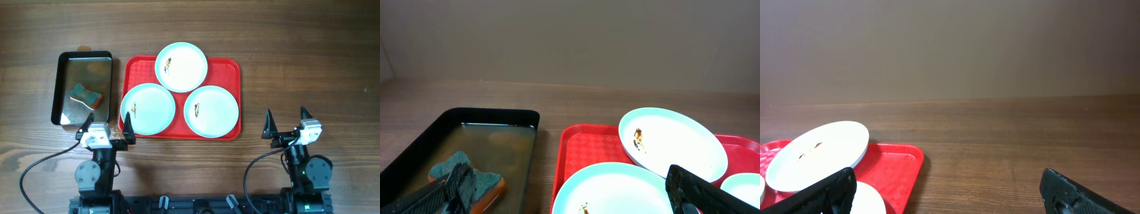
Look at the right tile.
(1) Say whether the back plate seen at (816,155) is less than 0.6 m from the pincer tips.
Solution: yes
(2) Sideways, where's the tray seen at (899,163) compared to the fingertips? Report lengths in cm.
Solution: 9.4 cm left
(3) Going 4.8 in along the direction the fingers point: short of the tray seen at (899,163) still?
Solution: yes
